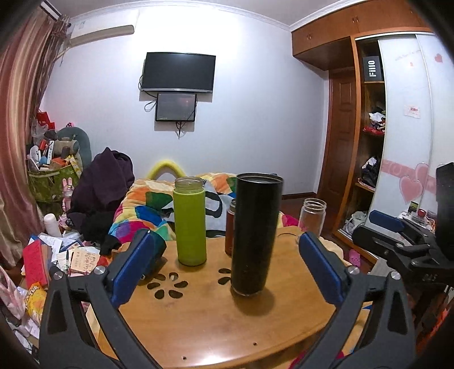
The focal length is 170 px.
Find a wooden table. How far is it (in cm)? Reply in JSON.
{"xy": [215, 326], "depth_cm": 19.7}
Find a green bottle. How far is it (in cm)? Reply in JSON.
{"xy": [189, 221], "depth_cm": 31.4}
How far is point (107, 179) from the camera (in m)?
0.806
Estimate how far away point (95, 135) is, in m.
1.414
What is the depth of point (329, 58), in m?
1.526
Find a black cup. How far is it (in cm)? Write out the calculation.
Pixel: (255, 235)
Endpoints: (233, 233), (275, 236)
Span in the image = √((275 - 233)² + (236 - 233)²) = 42 px
Real span ≈ 5.8 cm
Depth = focal length × real span / span in the image = 170 × 5.8 / 42 = 23.5 cm
